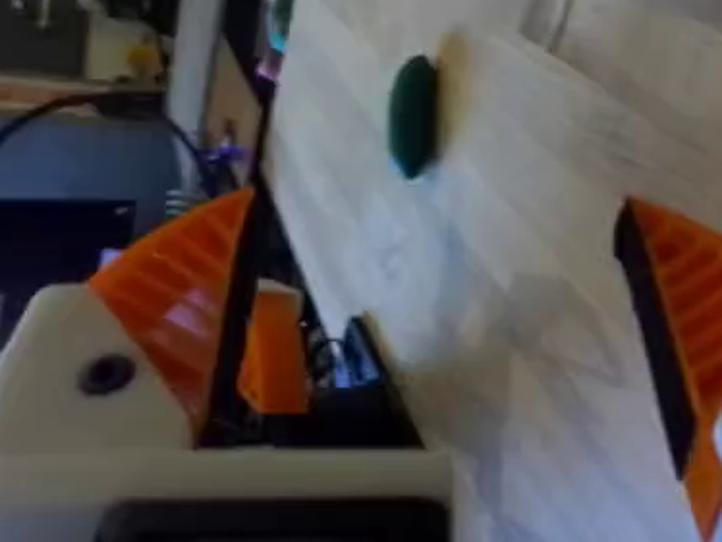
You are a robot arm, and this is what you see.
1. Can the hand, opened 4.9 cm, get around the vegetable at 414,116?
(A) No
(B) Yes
(B)
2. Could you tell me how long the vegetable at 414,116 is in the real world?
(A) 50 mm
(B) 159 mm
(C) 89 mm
(C)
